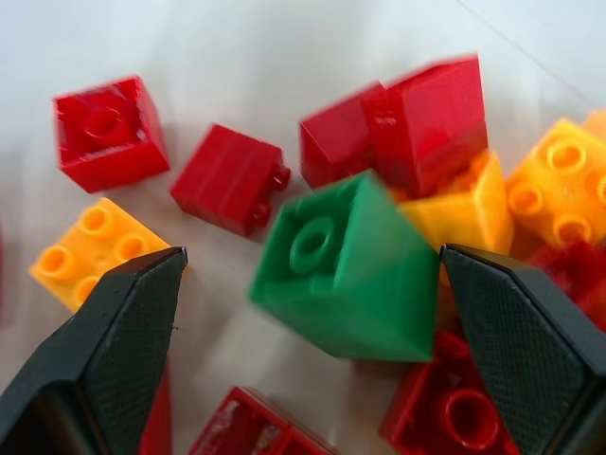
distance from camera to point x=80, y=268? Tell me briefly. Point x=80, y=268 appears at a camera distance of 109 mm.
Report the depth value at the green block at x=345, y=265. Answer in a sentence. The range from the camera to the green block at x=345, y=265 is 78 mm.
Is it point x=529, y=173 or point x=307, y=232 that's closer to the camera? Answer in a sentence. Of point x=529, y=173 and point x=307, y=232, the one in front from the camera's view is point x=307, y=232.
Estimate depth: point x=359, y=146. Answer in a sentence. Relative to the camera, point x=359, y=146 sits at a depth of 119 mm.
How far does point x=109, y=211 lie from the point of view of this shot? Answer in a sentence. The distance between the camera and point x=109, y=211 comes out to 113 mm.
